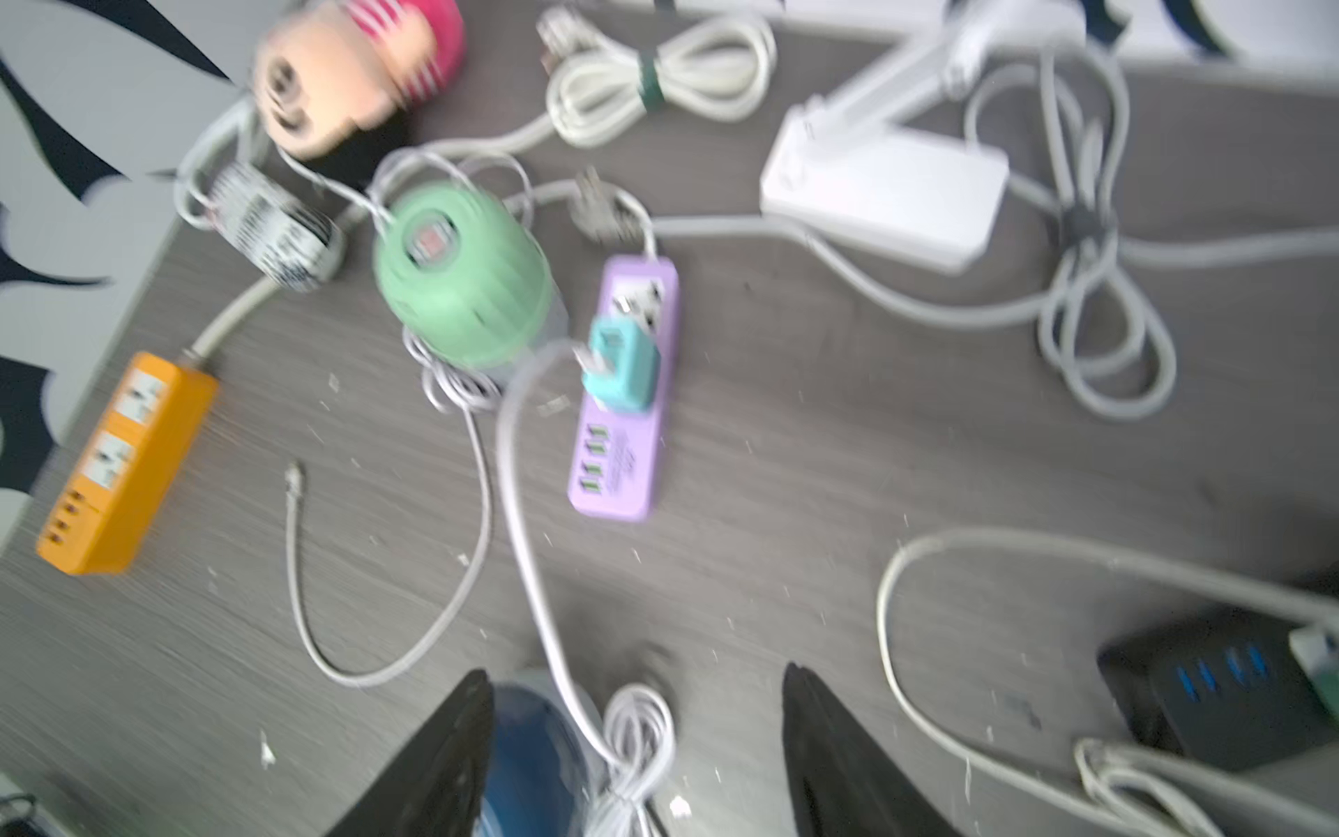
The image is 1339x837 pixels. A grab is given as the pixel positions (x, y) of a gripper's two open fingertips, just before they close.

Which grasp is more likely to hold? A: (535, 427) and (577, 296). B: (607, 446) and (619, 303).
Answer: B

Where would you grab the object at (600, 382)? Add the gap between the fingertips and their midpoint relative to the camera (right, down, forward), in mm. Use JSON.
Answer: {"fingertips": [[563, 374], [686, 369]], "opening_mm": 74, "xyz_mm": [-13, -28, 276]}

